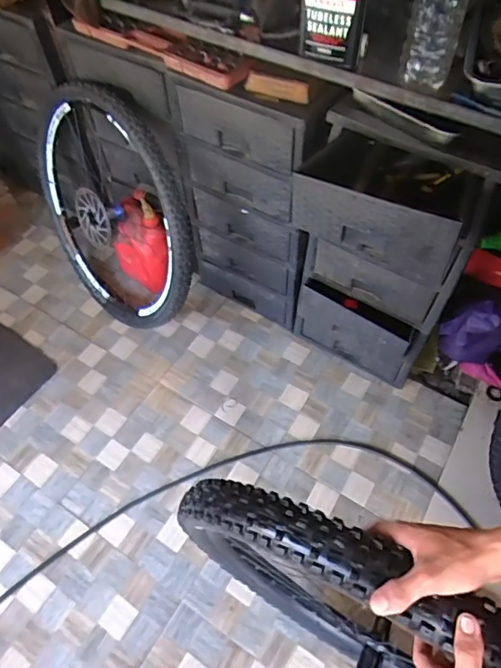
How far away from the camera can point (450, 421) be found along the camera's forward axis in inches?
54.37

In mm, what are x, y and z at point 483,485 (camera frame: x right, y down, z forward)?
(592, 381, 1283)

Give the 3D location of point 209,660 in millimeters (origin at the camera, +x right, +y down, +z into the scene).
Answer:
(-85, 687, 1128)

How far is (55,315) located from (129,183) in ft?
1.617

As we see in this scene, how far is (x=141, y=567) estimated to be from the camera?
4.058 ft

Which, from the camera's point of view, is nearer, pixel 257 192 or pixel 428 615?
pixel 428 615

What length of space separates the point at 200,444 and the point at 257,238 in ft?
1.893

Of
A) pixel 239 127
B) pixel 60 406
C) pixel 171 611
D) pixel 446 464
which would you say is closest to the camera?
pixel 239 127

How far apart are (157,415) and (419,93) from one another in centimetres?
105.1

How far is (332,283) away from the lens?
1.295 m

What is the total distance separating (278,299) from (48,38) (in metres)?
0.910

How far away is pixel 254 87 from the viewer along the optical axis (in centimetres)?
100.5

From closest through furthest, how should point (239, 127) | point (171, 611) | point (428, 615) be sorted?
point (428, 615) < point (239, 127) < point (171, 611)

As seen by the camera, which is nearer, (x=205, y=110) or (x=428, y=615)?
(x=428, y=615)

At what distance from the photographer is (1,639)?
1.171m

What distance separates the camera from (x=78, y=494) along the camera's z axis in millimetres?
1327

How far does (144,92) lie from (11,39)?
456 mm

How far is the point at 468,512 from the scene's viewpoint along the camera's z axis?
1263 millimetres

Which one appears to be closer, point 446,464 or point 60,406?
point 446,464

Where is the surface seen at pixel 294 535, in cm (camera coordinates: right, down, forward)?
(5.1, 22.8, 59.0)

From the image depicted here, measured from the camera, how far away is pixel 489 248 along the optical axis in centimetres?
131.0

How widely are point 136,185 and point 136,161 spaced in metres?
0.108

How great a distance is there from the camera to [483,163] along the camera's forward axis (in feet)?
2.730
